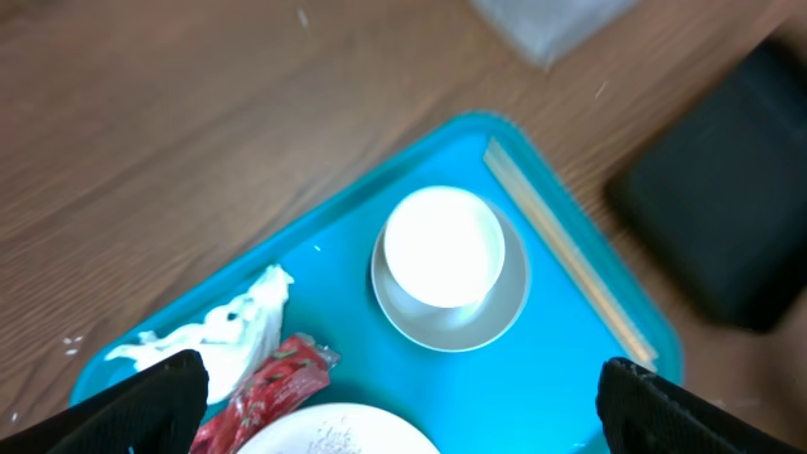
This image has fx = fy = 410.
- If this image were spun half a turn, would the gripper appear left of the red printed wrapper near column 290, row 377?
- yes
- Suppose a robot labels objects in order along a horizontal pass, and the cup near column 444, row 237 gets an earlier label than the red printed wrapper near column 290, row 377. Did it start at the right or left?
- right
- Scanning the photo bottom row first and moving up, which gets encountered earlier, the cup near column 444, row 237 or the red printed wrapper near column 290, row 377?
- the red printed wrapper
